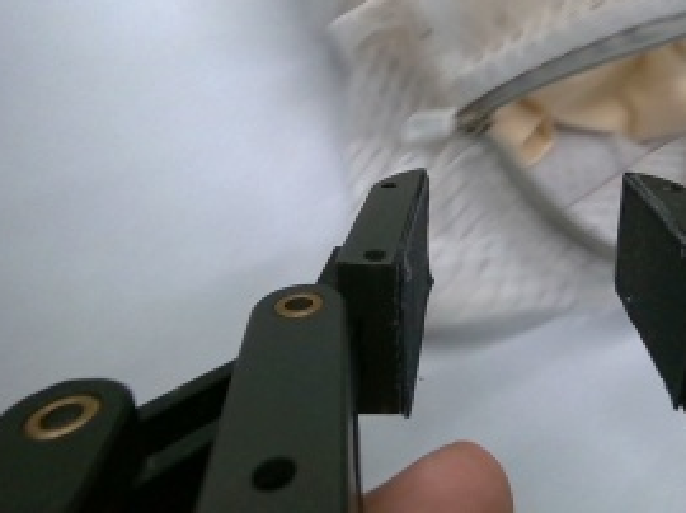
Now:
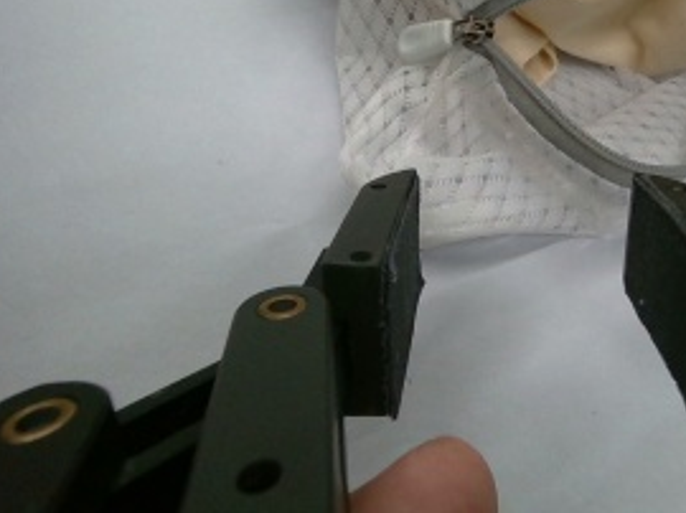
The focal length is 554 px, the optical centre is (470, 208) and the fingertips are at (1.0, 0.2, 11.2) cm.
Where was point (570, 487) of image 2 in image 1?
out of view
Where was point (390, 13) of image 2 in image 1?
[395, 103]
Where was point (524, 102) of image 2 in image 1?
[522, 184]
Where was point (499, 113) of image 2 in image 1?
[498, 197]
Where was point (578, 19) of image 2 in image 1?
[572, 92]
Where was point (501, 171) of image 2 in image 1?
[499, 254]
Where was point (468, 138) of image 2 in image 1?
[468, 222]
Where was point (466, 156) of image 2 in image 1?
[466, 239]
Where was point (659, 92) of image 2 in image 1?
[648, 162]
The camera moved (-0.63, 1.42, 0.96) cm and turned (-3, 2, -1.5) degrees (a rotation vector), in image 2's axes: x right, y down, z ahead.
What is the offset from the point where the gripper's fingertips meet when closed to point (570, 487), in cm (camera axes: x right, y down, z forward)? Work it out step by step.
Match in image 1: out of view, so can't triangulate
Depth ~ 11.0 cm
Right of the camera = (x - centre x) * depth / focal length = (570 - 470) * 11.0 / 554 = 2.0 cm
Down from the camera = (y - centre y) * depth / focal length = (487 - 208) * 11.0 / 554 = 5.5 cm
From the fingertips = (right, down, depth) - fingertips = (2.0, 5.5, 11.0) - (1.0, 0.2, 11.2) = (1.0, 5.3, -0.2) cm
Is that point where the fingertips would close? no
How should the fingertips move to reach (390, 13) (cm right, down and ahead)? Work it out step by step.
Match in image 1: (395, 103)
Lens distortion: small
With the camera's turn undone = (395, 103) rotated by (3, -2, 1.5) degrees = (377, 70)
Disparity in y = 70 - 13 = 57 px
Pixels from centre = 70 - 208 = -138 px
Depth = (focal length * move down - pixels from centre * move ahead) / disparity = (554 * 1.42 - (-138) * 0.96) / 57 = (786.68 - (-132.48)) / 57 = 919.16 / 57 = 16.1 cm
Right of the camera = (x - centre x) * depth / focal length = (390 - 470) * 16.1 / 554 = -2.3 cm
Down from the camera = (y - centre y) * depth / focal length = (13 - 208) * 16.1 / 554 = -5.7 cm
From the fingertips = (right, down, depth) - fingertips = (-2.3, -5.7, 16.1) - (1.0, 0.2, 11.2) = (-3.3, -5.9, 4.9) cm
Is that point where the fingertips would close? no
